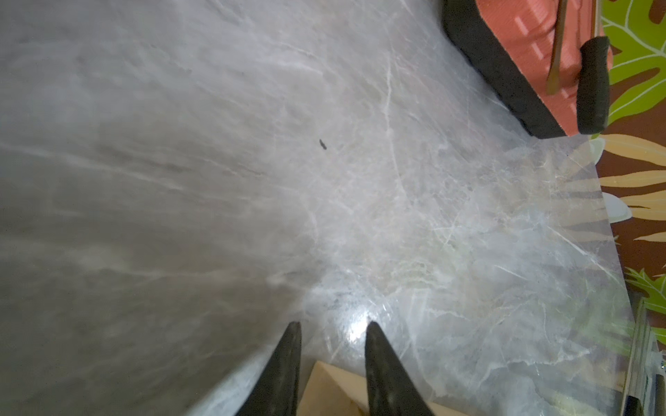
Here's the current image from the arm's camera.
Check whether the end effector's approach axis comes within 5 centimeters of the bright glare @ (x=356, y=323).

yes

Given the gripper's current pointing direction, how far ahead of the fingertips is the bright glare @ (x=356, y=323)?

around 2.6 centimeters

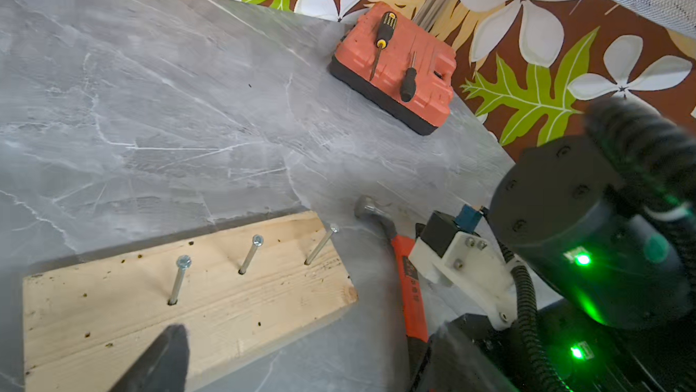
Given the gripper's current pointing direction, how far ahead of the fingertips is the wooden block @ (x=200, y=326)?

around 8.1 centimeters

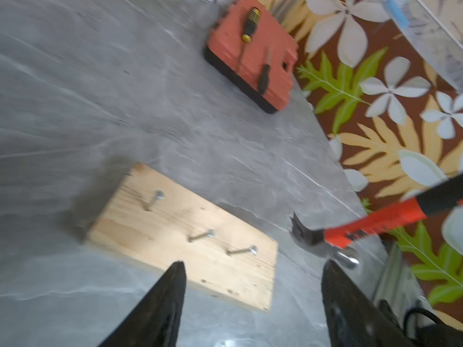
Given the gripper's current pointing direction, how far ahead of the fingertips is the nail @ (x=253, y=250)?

around 11.5 centimeters

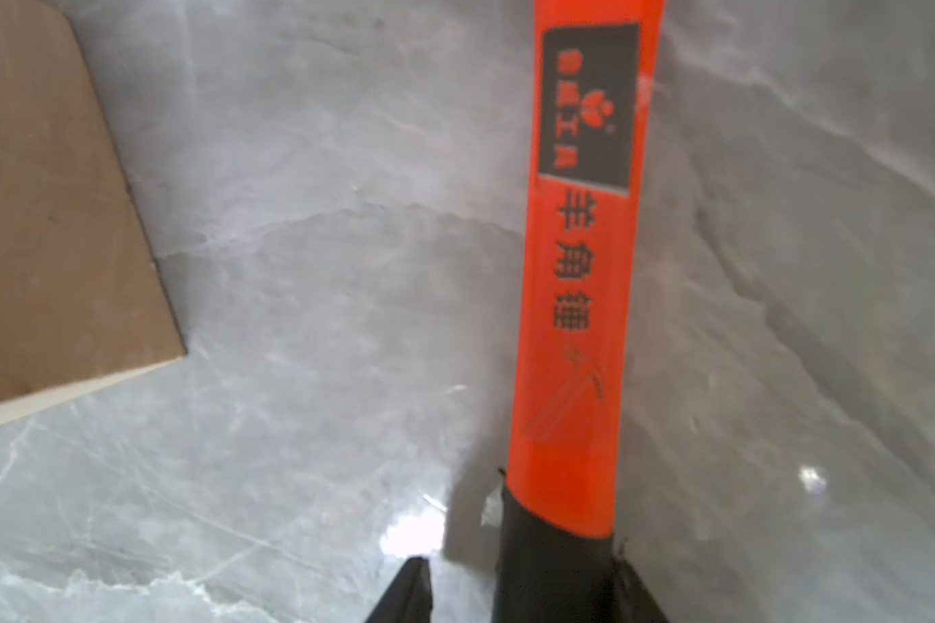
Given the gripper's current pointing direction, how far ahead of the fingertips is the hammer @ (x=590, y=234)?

around 0.7 centimeters

